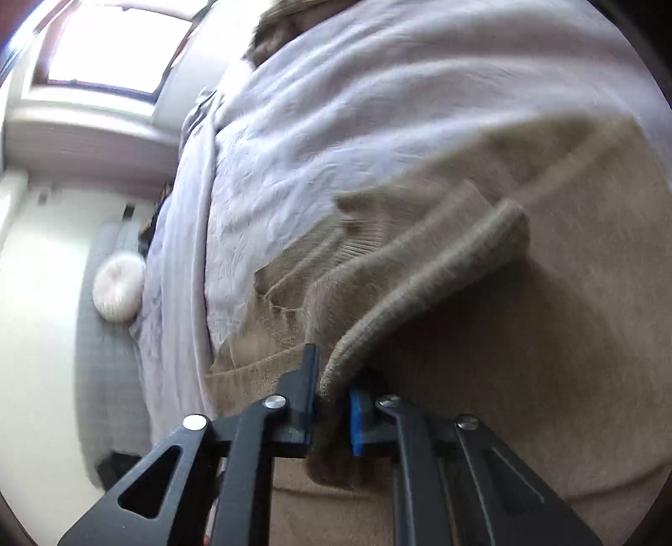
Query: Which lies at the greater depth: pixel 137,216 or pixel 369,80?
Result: pixel 137,216
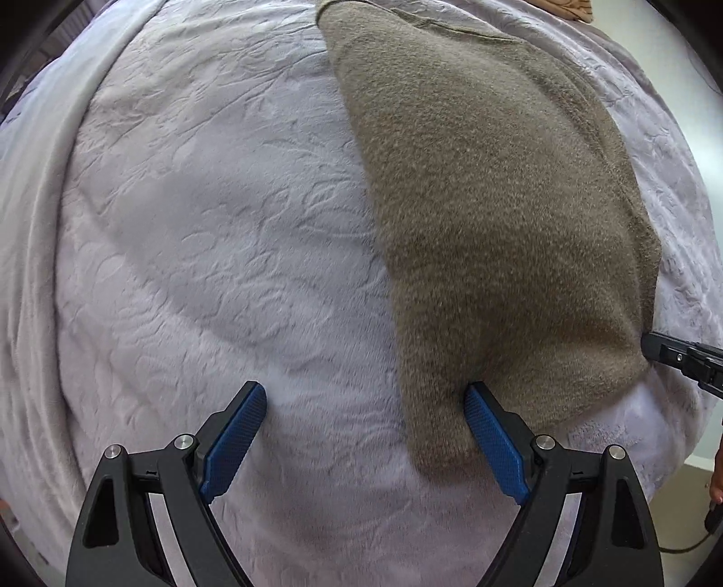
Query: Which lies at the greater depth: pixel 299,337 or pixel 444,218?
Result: pixel 299,337
